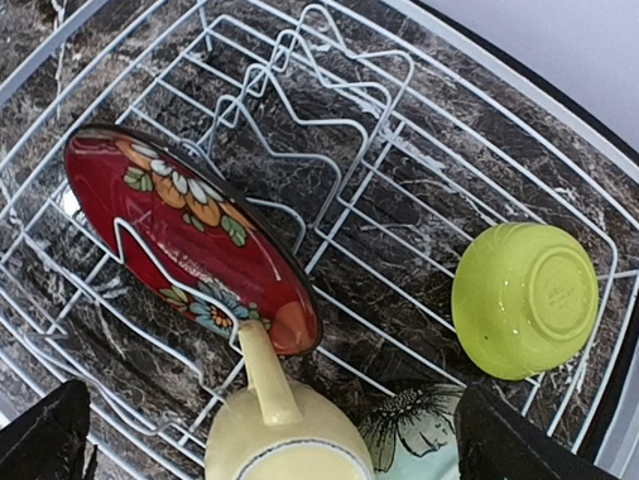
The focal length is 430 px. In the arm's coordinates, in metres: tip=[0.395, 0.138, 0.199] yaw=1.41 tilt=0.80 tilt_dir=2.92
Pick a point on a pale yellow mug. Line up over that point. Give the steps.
Pale yellow mug: at (279, 440)
Where the gripper would land: (262, 386)
Offset right in the image ≈ 0.006 m
Offset up in the image ≈ -0.019 m
Image right, in the arm's axes = (cos(yaw), sin(yaw)) = (cos(1.41), sin(1.41)) = (0.160, 0.987)
Image up, in the arm's axes = (-sin(yaw), cos(yaw)) = (-0.987, 0.160)
Move = offset right * image right + offset up * image up = 0.006 * (0.160, 0.987) + (-0.019) * (-0.987, 0.160) = (0.020, 0.003) m
Goal = tip + move = (0.395, 0.138) + (0.020, 0.003) = (0.415, 0.141) m
Distance to move = sqrt(0.020^2 + 0.003^2) = 0.02022 m
Lined up before the move (within 0.02 m)? 0.02022 >= 0.02, so no
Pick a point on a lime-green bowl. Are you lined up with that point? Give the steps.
Lime-green bowl: at (524, 284)
Where the gripper would land: (262, 386)
Offset right in the image ≈ 0.158 m
Offset up in the image ≈ 0.044 m
Image right, in the arm's axes = (cos(yaw), sin(yaw)) = (cos(1.41), sin(1.41)) = (0.160, 0.987)
Image up, in the arm's axes = (-sin(yaw), cos(yaw)) = (-0.987, 0.160)
Move = offset right * image right + offset up * image up = 0.158 * (0.160, 0.987) + 0.044 * (-0.987, 0.160) = (-0.018, 0.163) m
Goal = tip + move = (0.395, 0.138) + (-0.018, 0.163) = (0.377, 0.301) m
Distance to move = sqrt((-0.018)^2 + 0.163^2) = 0.164 m
Lined up (within 0.02 m)? 0.164 >= 0.02, so no
